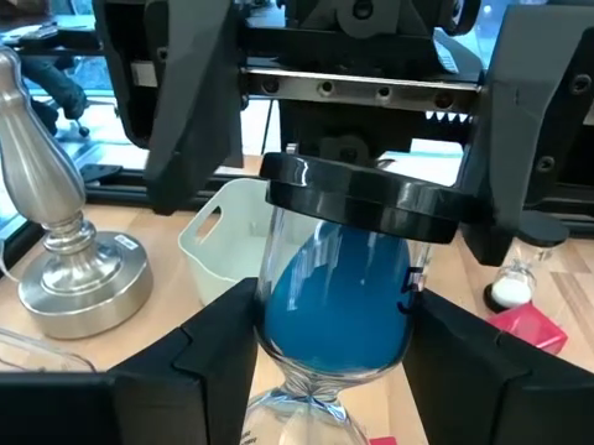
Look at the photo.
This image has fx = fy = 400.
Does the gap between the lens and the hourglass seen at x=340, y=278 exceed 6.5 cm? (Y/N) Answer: Y
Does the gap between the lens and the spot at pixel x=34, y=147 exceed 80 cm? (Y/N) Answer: N
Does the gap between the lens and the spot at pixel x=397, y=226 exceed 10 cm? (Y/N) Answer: N
